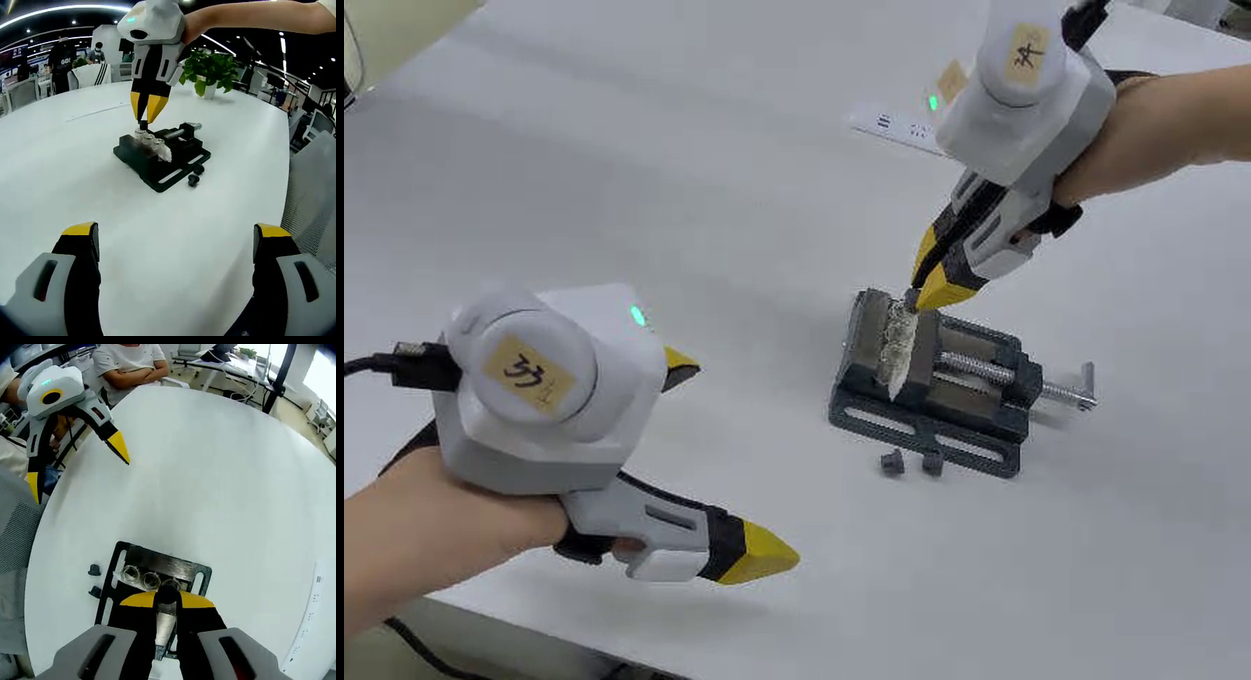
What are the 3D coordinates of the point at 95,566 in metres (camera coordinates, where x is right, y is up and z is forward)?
(-0.103, -0.076, 0.182)

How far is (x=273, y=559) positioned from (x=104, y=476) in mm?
324

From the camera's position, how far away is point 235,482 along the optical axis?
23.6cm

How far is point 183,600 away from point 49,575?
0.796 ft

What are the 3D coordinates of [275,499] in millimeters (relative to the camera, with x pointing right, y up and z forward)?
(206, 27, 227)

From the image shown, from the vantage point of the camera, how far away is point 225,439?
0.272 metres

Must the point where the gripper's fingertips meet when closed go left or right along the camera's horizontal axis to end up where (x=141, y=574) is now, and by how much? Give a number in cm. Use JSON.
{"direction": "left", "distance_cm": 2.8}

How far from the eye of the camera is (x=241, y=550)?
0.198m

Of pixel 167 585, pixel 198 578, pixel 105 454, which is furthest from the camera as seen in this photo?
pixel 105 454

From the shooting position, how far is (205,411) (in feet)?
1.015

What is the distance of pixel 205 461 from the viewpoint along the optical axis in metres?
0.249

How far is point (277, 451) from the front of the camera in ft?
0.889

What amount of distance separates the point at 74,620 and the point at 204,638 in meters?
0.236

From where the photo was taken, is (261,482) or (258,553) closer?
(258,553)

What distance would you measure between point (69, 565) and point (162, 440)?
0.282 m

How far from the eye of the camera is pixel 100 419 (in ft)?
0.509

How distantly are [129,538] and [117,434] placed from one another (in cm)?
14.8

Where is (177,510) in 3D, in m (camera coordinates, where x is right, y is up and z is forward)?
(0.013, 0.002, 0.218)

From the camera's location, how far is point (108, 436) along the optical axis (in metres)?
0.167

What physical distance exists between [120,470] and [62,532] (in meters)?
0.151

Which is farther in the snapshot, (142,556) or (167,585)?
(142,556)

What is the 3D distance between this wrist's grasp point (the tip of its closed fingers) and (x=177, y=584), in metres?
0.024

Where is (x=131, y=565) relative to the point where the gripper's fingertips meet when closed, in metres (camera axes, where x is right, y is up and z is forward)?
(-0.038, 0.013, 0.024)

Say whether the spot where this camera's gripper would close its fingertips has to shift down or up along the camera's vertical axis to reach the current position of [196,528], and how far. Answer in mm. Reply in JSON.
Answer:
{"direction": "up", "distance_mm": 46}

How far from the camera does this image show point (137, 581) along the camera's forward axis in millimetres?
140

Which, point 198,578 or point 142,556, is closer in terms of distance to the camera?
point 142,556

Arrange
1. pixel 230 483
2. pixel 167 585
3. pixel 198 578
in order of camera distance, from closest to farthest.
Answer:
pixel 167 585 → pixel 198 578 → pixel 230 483
